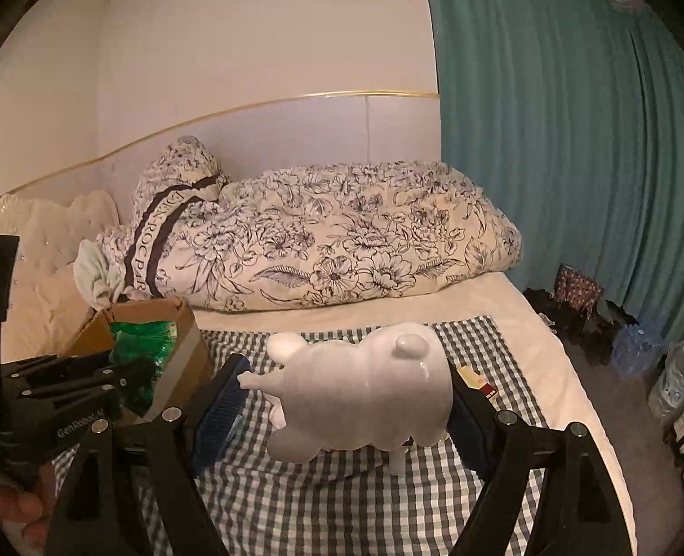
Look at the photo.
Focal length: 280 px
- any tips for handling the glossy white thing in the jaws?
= Grip it gently but firmly at both ends, since the smooth rounded surface could slip.
- What's the 3D distance the cardboard box at [186, 342] to the white bear-shaped toy at [362, 391]? Report lengths in cm. Digits only.
= 38.8
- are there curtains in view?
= yes, on the right
- Looking at this photo, what's the depth of point [379, 160]? Report lengths in cm. Digits only.
= 116.3
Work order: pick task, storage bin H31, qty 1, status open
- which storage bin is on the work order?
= bin H31
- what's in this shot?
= A gripper holds a glossy white animal-shaped object over a checkered cloth on a bed, with an open box to the left and a floral bedding bundle behind.
